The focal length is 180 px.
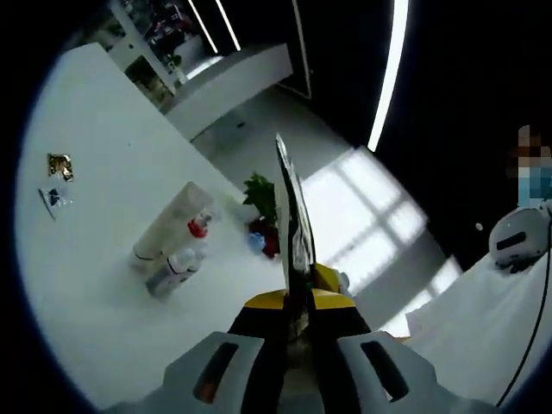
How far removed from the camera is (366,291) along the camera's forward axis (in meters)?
2.15

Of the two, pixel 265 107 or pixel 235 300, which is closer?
pixel 235 300

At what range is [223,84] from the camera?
203.7cm

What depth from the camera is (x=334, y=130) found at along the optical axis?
284.8 cm

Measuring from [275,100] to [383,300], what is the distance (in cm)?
391.9

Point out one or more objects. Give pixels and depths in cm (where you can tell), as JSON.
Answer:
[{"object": "thin flat packet", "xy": [292, 225]}, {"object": "white tube", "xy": [172, 225], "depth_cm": 20.5}, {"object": "potted plant", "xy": [261, 194], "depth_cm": 110.3}, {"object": "gold sachet", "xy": [59, 163]}, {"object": "blue-white sachet", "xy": [53, 197]}, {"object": "red-capped bottle", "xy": [199, 228], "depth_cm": 26.0}]

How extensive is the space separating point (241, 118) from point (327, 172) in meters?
1.93

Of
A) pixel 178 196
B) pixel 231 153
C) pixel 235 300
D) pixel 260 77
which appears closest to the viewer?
pixel 178 196

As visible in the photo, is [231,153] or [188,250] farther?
[231,153]

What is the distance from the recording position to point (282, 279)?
3.381 feet

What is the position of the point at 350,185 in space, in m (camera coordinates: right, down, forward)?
(0.834, -0.398, 2.577)

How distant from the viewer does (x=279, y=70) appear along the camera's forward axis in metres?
2.31

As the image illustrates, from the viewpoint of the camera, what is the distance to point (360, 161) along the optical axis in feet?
8.77

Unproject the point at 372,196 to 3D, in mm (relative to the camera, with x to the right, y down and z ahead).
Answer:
(1153, -246, 2512)

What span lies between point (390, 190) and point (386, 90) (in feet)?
5.01

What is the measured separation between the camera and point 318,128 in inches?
113.22

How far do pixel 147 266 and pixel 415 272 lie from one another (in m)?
2.88

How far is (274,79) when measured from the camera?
96.34 inches
